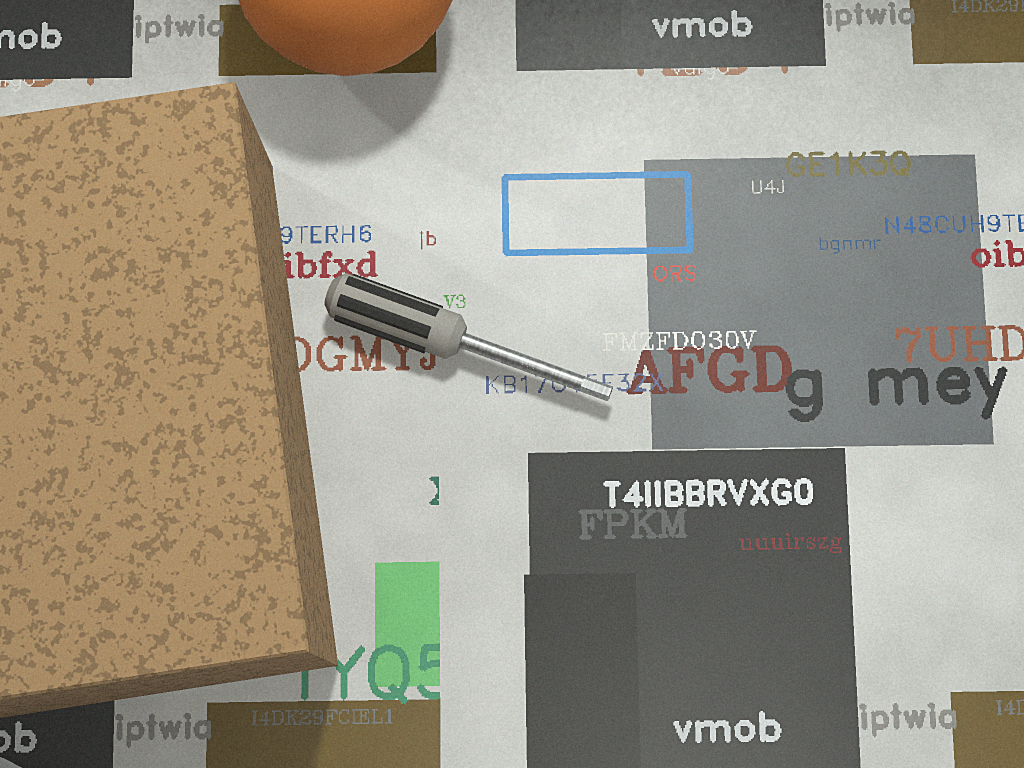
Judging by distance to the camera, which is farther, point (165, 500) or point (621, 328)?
point (621, 328)

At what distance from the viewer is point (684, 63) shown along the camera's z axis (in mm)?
642

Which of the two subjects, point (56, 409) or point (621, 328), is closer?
point (56, 409)

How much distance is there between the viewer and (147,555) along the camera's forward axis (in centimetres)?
52.9

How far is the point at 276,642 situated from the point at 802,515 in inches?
7.30

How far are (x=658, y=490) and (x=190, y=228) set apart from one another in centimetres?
17.6

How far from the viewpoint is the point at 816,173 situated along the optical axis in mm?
633

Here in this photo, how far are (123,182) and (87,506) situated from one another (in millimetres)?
96

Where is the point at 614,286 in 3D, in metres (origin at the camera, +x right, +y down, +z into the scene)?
(0.034, -0.033, 0.626)

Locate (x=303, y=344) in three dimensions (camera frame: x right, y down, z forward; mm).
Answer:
(-70, -13, 624)

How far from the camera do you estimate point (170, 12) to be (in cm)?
64.7

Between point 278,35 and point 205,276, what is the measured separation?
97 mm

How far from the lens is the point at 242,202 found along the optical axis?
0.55 metres

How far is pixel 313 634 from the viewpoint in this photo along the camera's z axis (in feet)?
1.78

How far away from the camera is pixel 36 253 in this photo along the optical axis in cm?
54.6

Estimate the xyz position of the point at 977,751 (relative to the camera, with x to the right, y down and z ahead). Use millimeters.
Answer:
(148, 117, 595)

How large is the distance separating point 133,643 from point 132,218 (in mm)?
124

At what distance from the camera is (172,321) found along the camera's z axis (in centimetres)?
54.2

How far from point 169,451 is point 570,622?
0.486 ft

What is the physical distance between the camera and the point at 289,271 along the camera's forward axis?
629 millimetres

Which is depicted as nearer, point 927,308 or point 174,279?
point 174,279
